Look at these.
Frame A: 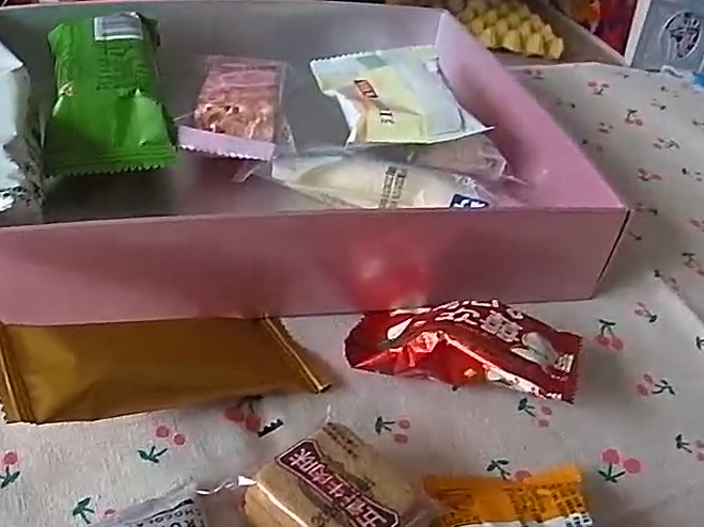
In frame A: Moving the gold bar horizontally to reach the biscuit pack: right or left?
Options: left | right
right
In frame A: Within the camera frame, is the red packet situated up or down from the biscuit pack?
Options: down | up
up
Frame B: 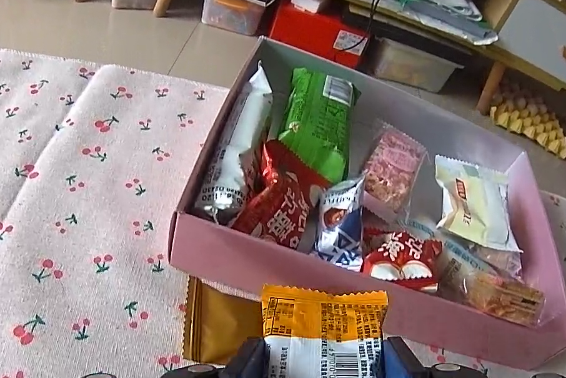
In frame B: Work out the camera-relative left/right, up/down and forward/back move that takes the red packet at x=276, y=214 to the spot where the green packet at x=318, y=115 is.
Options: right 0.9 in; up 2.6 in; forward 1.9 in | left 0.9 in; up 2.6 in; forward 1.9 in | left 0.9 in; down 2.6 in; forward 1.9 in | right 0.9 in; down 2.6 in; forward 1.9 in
right 0.9 in; up 2.6 in; forward 1.9 in
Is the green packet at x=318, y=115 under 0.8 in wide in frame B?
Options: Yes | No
No
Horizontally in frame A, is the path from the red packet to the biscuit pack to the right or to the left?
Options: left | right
left
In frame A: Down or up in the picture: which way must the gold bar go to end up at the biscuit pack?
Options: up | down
down
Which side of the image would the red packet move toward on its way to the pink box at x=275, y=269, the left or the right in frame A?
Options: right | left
left
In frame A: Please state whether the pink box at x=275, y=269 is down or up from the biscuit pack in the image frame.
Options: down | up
up
